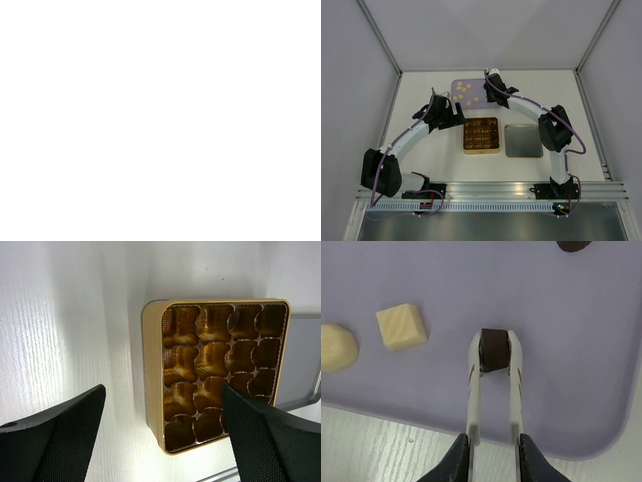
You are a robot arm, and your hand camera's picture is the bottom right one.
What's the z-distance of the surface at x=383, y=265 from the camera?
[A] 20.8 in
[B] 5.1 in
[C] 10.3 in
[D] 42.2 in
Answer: [C] 10.3 in
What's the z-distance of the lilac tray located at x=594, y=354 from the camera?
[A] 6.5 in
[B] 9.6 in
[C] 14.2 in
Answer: [B] 9.6 in
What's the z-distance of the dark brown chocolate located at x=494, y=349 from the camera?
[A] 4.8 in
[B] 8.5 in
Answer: [B] 8.5 in
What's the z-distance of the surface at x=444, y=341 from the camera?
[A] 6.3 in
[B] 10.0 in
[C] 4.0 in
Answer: [B] 10.0 in
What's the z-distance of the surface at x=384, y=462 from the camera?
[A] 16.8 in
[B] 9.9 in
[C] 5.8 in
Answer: [B] 9.9 in
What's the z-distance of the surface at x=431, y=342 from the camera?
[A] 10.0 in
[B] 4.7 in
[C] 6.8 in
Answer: [A] 10.0 in
